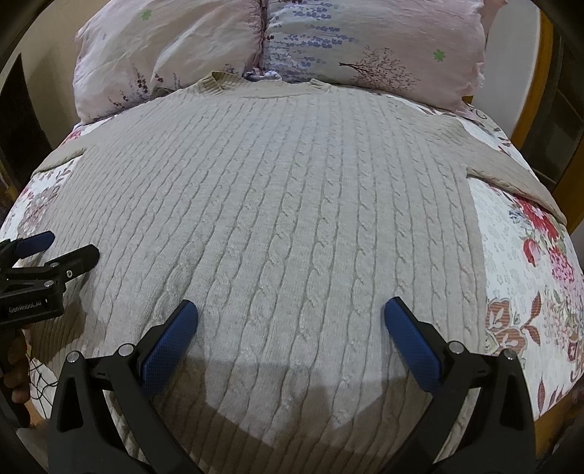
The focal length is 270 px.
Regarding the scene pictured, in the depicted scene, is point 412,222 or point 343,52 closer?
point 412,222

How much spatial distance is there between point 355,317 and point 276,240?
47 millimetres

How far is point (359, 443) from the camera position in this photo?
0.220 ft

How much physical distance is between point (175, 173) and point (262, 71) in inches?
9.75

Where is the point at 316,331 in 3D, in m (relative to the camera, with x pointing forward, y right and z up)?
(0.087, 0.006, -0.032)

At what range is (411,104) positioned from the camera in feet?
0.91

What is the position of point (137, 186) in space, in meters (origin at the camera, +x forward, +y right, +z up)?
(0.127, -0.104, 0.038)

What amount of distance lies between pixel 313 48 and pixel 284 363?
0.33m

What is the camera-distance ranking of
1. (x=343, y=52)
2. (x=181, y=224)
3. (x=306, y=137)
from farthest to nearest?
1. (x=343, y=52)
2. (x=306, y=137)
3. (x=181, y=224)

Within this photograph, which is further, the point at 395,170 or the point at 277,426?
the point at 395,170

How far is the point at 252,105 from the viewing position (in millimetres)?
211

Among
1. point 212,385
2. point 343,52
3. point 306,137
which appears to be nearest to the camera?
point 212,385

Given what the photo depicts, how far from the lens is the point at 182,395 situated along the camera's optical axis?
6.8 centimetres

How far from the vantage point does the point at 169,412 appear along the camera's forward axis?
64mm

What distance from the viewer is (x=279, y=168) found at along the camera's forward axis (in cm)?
13.7

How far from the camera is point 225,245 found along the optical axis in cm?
10.5

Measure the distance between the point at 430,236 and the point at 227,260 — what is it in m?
0.11

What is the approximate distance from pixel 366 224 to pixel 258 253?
2.09 inches

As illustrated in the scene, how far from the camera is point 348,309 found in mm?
94

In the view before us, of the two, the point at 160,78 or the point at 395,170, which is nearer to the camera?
the point at 395,170

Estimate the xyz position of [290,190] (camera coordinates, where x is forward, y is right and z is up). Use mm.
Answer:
(126, -6, 29)

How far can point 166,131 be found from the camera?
0.17 metres
